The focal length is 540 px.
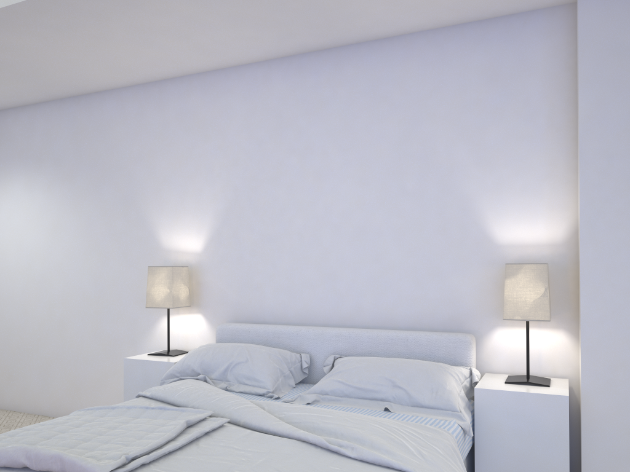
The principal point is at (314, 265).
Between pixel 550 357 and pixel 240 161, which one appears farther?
pixel 240 161

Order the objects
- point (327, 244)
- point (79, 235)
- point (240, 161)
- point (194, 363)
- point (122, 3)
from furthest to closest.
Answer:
point (79, 235) → point (240, 161) → point (327, 244) → point (194, 363) → point (122, 3)

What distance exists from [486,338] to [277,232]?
142cm

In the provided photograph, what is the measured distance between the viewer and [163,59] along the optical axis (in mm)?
3481

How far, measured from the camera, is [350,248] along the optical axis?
10.7 ft

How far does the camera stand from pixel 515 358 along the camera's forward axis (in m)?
2.86

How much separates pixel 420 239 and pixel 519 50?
1.11 metres

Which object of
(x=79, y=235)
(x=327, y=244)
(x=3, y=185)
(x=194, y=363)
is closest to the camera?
(x=194, y=363)

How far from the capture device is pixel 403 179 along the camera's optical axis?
10.2 feet

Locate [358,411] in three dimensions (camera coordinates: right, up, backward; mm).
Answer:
(200, -674, -2507)

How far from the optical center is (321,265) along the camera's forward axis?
3.33 meters

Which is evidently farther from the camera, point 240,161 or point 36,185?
point 36,185

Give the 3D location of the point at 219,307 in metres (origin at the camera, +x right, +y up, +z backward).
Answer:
(-0.64, -0.28, -3.64)

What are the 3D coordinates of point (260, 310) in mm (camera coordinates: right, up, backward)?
(-350, -289, -3504)

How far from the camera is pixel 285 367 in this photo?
302 centimetres

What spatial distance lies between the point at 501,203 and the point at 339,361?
1.20m

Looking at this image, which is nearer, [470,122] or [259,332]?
[470,122]

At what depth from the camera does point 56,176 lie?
428 cm

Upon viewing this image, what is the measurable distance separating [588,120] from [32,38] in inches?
119

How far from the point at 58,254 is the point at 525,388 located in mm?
3519

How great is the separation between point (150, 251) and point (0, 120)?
1952 mm

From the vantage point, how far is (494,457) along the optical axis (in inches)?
98.5

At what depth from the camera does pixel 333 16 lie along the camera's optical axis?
2897 mm
